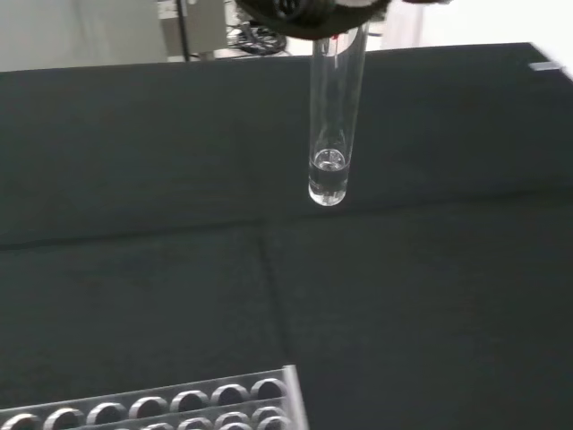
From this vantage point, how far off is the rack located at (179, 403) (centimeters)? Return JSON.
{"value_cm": 35.9}

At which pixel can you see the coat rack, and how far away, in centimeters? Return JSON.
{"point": null, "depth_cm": null}

